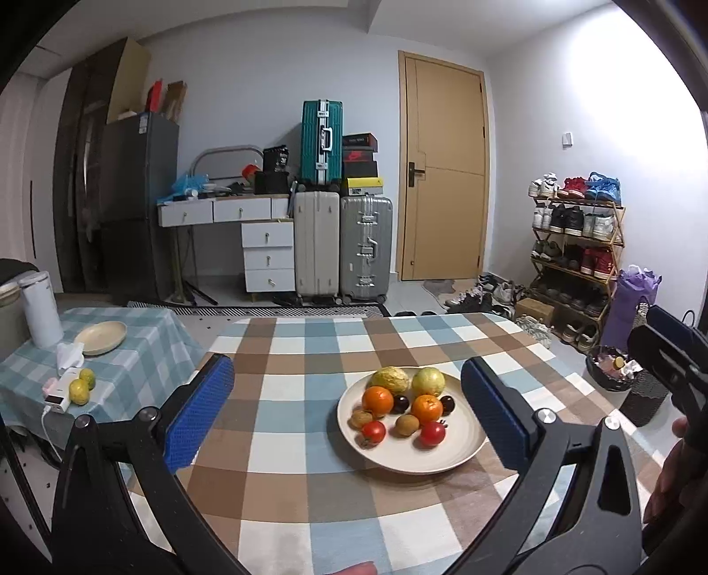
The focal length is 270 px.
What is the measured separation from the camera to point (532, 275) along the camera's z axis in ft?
6.234

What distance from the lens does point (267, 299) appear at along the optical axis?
192.8cm

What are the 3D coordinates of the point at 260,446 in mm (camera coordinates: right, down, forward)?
(-105, 205, 269)

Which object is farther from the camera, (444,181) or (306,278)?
(444,181)

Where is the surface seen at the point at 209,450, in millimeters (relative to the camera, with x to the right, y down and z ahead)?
(-166, 210, 248)

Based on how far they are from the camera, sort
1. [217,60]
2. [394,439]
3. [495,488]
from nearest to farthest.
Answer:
[495,488]
[394,439]
[217,60]

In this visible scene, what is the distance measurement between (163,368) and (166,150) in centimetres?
180.6

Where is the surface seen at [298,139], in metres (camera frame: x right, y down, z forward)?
(-0.402, -1.125, 2.012)

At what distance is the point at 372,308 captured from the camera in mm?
1844

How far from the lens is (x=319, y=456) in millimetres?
265

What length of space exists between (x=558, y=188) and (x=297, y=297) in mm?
1958

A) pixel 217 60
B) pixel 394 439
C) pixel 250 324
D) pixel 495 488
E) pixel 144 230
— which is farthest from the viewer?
pixel 217 60

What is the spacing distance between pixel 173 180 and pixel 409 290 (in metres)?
2.216

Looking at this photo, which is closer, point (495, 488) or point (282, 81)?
point (495, 488)

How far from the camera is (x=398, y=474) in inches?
9.35

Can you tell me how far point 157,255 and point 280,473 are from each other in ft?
6.503

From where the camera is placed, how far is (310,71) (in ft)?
6.033

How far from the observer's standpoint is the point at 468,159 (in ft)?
7.376

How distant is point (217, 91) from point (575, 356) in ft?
10.737

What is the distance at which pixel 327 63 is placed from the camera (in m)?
1.833

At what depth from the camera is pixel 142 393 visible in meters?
0.527

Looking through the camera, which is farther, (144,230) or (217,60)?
(217,60)

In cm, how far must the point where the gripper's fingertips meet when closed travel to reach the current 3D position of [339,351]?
38.5

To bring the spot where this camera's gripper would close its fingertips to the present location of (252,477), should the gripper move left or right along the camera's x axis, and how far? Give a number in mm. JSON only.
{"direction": "left", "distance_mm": 103}

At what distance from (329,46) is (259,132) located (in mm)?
1047

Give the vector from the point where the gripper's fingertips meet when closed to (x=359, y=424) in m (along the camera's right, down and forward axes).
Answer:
(0.014, 0.145, 0.167)

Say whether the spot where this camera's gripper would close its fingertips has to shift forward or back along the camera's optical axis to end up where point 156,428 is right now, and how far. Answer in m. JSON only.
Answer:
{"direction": "back", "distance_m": 0.074}
